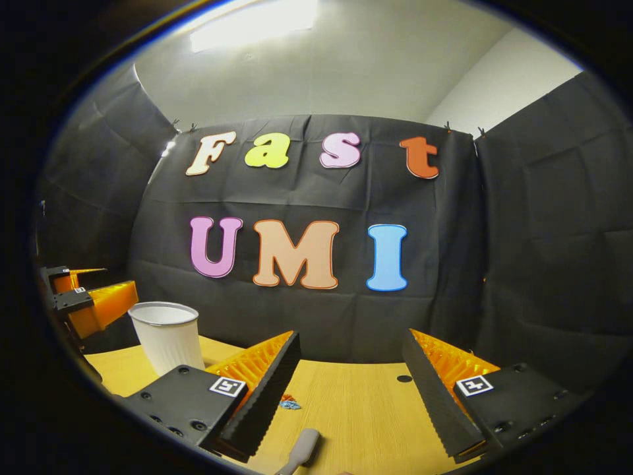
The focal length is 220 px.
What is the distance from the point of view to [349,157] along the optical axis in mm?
841

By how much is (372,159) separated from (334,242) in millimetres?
414

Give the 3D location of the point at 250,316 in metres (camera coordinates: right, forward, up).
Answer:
(-0.271, 0.779, -0.344)

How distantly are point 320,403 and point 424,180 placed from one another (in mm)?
954

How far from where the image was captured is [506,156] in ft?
1.92

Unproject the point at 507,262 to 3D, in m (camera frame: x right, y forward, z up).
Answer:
(0.694, 0.567, -0.083)

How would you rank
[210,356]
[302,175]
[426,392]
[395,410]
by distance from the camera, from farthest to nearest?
[302,175] > [210,356] > [395,410] > [426,392]

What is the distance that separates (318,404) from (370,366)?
284mm

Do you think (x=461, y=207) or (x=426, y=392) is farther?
(x=461, y=207)

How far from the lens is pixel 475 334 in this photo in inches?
24.84

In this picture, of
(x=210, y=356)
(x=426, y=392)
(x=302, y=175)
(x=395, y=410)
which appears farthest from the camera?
(x=302, y=175)

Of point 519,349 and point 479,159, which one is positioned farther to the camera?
point 479,159

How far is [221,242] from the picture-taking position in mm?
853

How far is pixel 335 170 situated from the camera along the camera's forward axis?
84.1 cm

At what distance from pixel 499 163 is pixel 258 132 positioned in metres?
1.10

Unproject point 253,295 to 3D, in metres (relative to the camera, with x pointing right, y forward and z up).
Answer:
(-0.249, 0.793, -0.245)

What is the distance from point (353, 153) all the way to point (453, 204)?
47.2cm

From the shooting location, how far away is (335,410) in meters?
0.36

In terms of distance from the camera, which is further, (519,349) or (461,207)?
(461,207)

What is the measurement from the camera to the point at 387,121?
84.7cm

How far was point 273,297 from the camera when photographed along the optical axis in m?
0.78

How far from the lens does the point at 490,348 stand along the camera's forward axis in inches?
20.61

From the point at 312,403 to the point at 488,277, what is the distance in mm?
811
